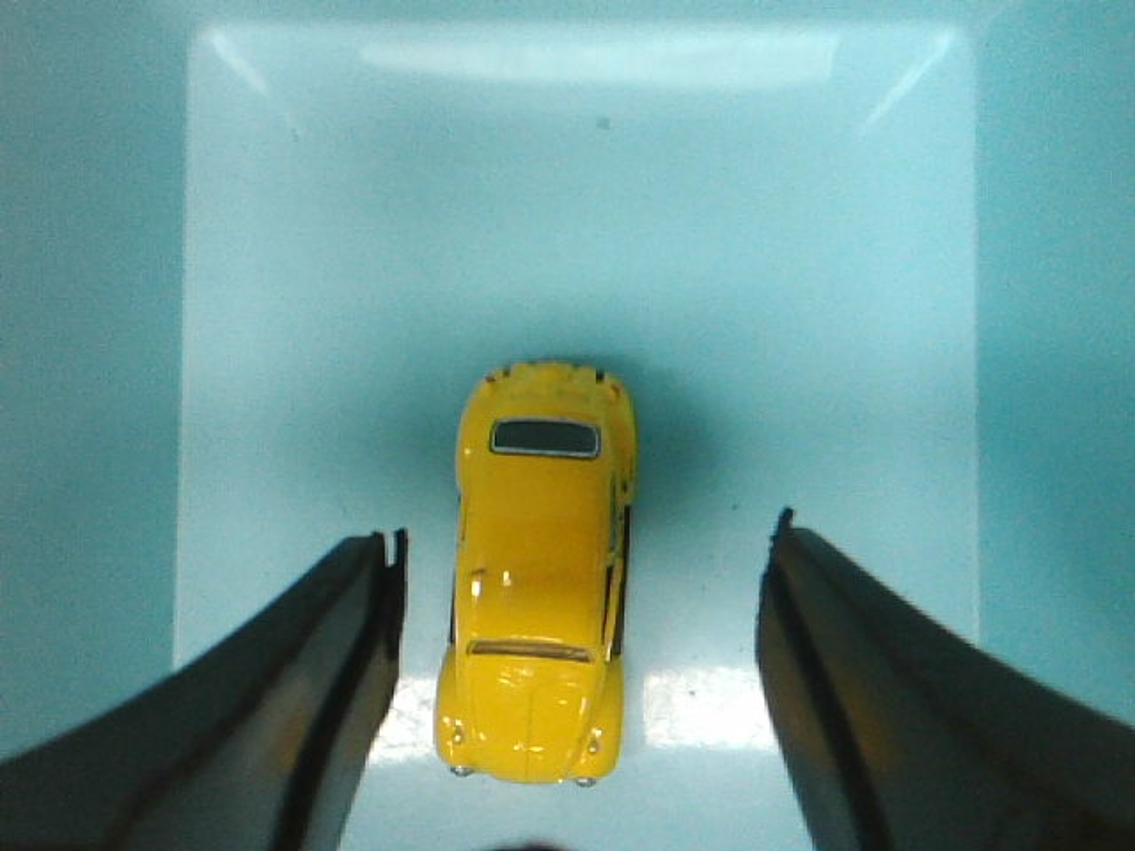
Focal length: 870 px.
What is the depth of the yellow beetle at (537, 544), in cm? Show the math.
Real size: about 10.6 cm
Opposite edges: (525, 781), (548, 362)
Apparent size = sqrt((548 - 525)^2 + (781 - 362)^2) = 420 px
Depth = focal length * real size / apparent size = 870 * 10.6 / 420 = 22.0 cm
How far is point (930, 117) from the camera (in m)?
0.255
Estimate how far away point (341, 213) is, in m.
0.257
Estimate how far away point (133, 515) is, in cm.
22.2
